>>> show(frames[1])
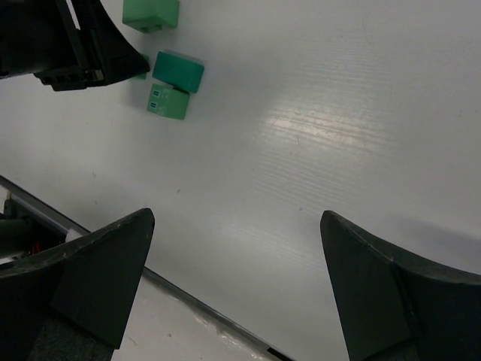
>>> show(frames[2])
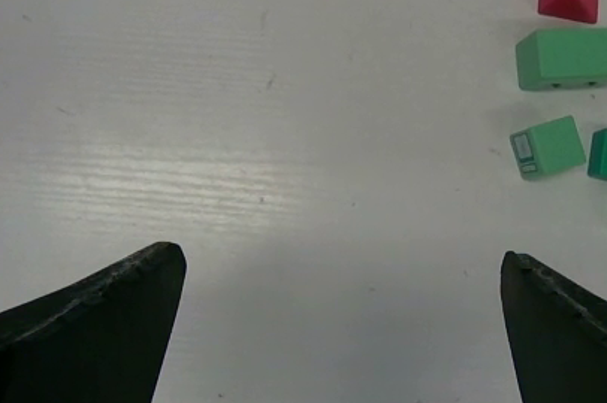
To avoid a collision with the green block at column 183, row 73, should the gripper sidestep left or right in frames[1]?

right

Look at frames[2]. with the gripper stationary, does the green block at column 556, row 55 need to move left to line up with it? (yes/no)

yes

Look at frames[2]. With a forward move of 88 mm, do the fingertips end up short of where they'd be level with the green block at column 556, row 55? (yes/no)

yes

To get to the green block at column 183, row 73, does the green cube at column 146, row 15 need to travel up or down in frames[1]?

down

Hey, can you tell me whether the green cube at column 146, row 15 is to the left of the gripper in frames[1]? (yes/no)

yes

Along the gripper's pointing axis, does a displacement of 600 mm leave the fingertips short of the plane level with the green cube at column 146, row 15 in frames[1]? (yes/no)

no

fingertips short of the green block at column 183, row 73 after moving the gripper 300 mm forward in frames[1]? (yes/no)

no

